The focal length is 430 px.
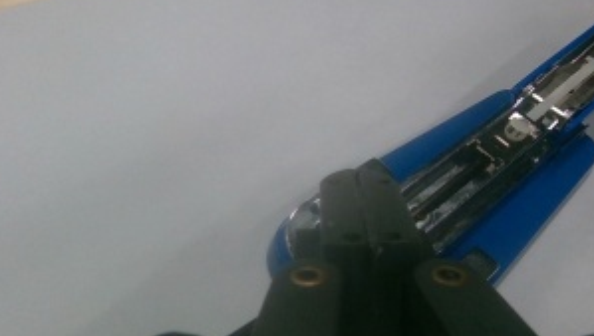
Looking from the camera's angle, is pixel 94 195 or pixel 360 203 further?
pixel 94 195

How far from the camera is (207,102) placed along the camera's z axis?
0.602ft

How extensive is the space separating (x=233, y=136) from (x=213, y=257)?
53mm

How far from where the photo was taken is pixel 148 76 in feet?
0.627

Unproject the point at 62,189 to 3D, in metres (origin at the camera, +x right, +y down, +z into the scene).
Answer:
(-0.081, 0.008, 0.151)

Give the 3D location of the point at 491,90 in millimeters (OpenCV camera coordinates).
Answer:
(92, -36, 201)

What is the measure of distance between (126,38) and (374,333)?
18.3cm

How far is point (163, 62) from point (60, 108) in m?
0.047

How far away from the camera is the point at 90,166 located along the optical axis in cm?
15.9

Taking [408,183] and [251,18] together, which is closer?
[408,183]

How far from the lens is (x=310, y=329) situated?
6.1 cm

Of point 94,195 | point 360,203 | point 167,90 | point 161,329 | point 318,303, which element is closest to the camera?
point 318,303

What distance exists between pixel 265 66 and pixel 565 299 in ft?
0.492

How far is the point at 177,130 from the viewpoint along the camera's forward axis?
0.172 metres

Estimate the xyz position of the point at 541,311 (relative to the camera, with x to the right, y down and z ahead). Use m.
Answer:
(0.077, 0.045, 0.132)

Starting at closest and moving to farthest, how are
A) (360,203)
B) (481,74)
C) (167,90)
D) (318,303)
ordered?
(318,303)
(360,203)
(167,90)
(481,74)

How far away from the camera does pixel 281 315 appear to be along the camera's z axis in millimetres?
64

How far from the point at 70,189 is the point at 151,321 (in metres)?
0.058

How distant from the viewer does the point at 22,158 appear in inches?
6.25

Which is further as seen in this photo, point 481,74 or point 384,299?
point 481,74

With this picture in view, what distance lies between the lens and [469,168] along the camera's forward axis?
130 millimetres

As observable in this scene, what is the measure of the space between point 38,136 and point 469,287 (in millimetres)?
162

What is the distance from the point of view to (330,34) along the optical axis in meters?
0.220
